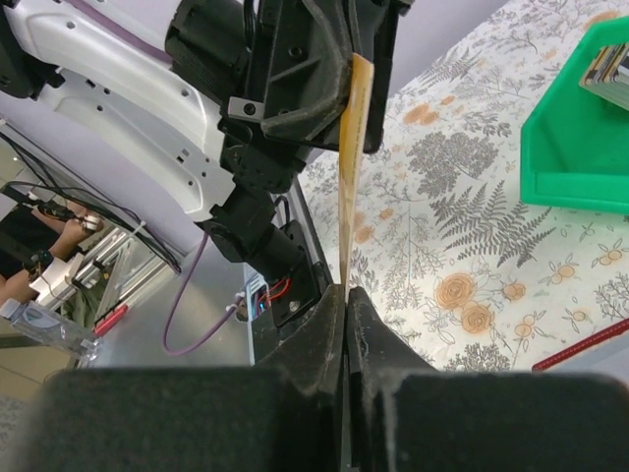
- left or right for the green bin near (607, 157)
= right
- Is the green bin near (607, 157) beyond where the jaws end up after a 0.099 m advance along their pointing direction? Write 1 for yes and 0 for no.
= 1
